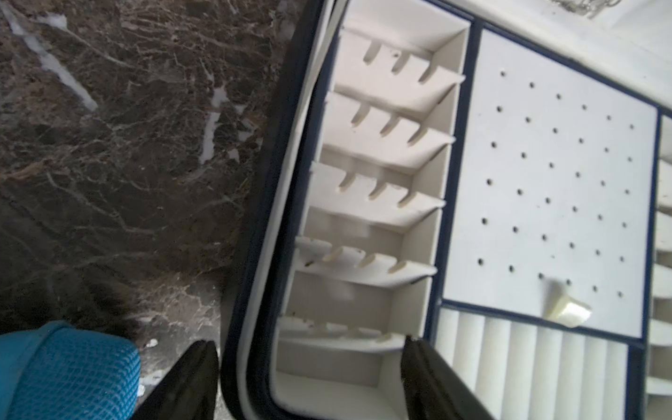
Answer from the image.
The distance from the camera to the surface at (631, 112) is 15.5 cm.
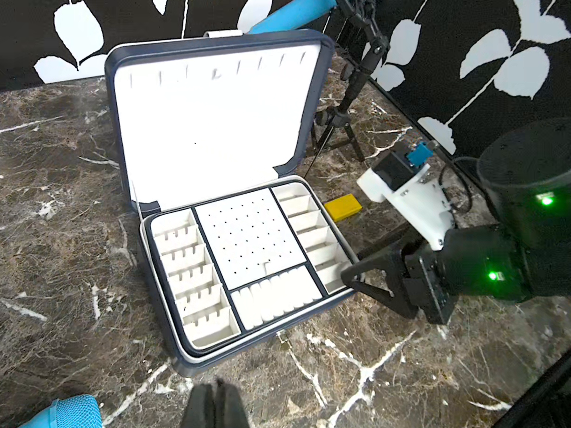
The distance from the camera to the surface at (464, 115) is 76.7 cm.
